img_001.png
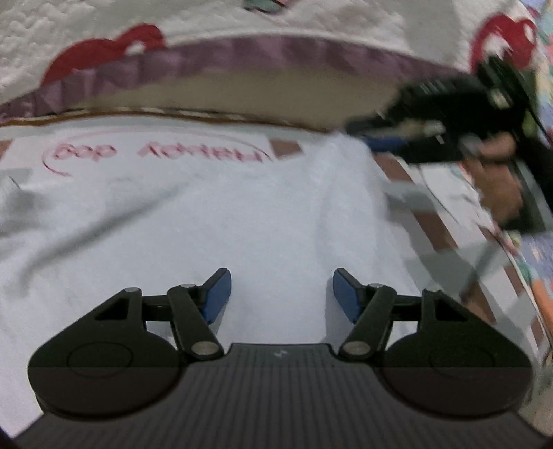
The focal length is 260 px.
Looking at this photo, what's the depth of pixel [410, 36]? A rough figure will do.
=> ~29 cm
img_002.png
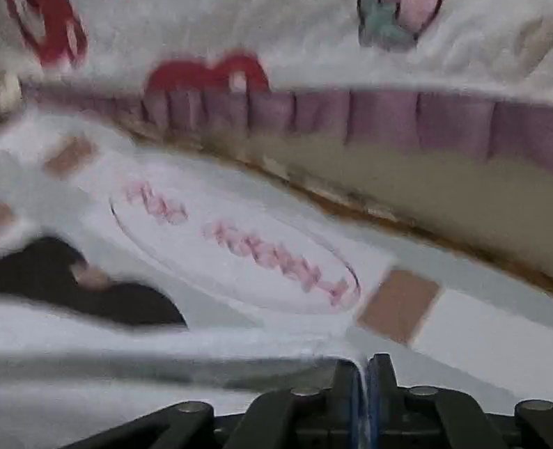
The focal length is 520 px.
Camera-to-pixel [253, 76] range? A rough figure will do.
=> ~45 cm
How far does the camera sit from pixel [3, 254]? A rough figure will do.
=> ~47 cm
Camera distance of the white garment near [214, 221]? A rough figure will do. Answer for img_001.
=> ~22 cm
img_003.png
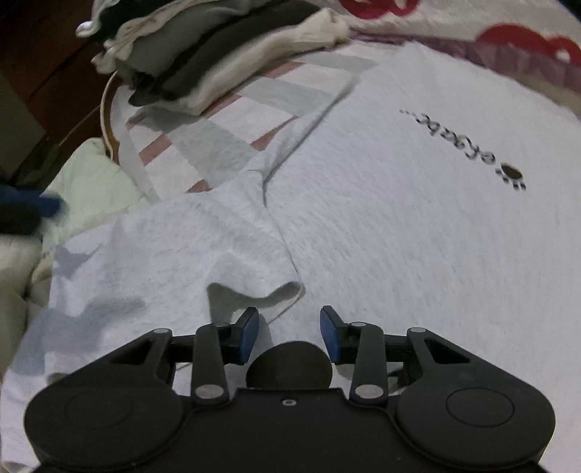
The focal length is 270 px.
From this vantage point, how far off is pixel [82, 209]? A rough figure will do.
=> ~32 cm
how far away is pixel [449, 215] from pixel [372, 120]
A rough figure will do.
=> ~14 cm
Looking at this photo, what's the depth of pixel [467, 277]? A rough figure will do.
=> ~15 cm
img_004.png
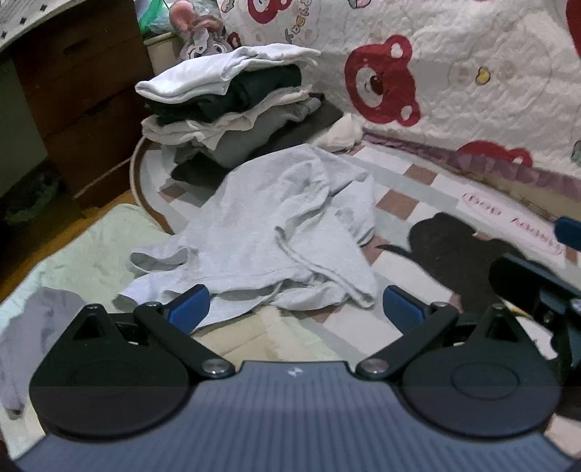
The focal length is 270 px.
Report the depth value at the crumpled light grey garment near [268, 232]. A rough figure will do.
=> ~41 cm
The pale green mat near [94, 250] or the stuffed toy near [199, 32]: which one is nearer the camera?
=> The pale green mat
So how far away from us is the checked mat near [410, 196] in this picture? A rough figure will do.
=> ~53 cm
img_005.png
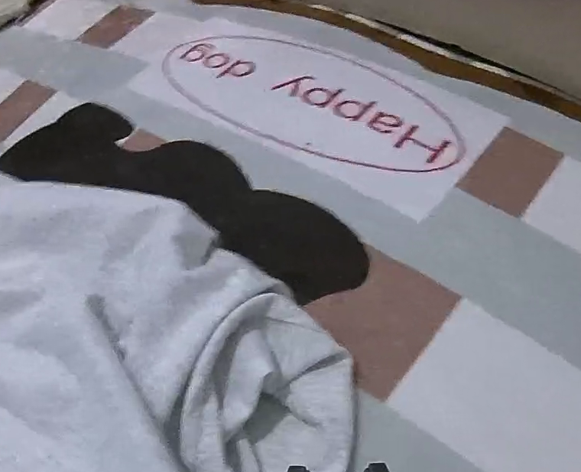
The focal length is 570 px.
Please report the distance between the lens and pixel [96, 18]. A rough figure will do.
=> ~57 cm
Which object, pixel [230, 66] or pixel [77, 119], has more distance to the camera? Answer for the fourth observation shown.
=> Pixel [77, 119]
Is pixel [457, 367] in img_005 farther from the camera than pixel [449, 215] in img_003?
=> Yes
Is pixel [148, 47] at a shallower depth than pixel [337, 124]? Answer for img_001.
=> Yes
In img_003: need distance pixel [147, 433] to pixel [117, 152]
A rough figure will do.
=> ~55 cm
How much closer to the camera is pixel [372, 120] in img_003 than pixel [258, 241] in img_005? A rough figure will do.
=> 8 cm
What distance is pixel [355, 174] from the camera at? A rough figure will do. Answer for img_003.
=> ~22 cm
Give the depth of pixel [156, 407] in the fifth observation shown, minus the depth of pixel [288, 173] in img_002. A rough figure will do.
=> -26 cm
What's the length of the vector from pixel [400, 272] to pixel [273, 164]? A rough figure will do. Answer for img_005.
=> ~12 cm
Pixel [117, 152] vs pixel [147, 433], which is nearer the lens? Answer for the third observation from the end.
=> Pixel [147, 433]
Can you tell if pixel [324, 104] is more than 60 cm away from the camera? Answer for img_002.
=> No
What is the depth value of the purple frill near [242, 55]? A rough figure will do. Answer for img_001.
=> ~28 cm
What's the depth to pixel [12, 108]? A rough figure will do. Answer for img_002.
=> ~68 cm
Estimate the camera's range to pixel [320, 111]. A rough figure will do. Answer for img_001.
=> ~39 cm
